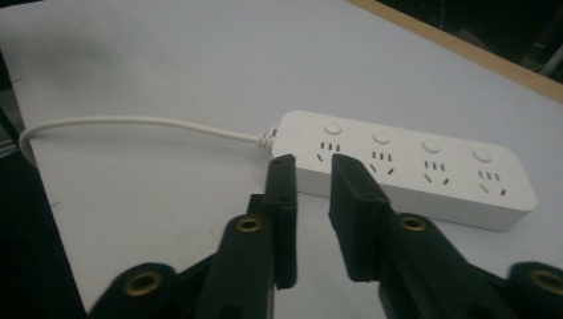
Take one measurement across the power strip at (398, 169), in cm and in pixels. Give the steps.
Actual size ≈ 19.7 cm
Opposite edges: (272, 147), (533, 194)
Size in pixels = √((533 - 272)² + (194 - 147)²) = 265 px
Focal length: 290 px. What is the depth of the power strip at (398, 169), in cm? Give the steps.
Depth = focal length × actual size / size in pixels = 290 × 19.7 / 265 = 21.6 cm
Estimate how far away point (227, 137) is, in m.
0.248
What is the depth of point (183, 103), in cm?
30.6
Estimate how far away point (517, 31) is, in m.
1.560
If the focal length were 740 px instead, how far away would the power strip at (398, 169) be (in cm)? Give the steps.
Depth = focal length × actual size / size in pixels = 740 × 19.7 / 265 = 55.0 cm
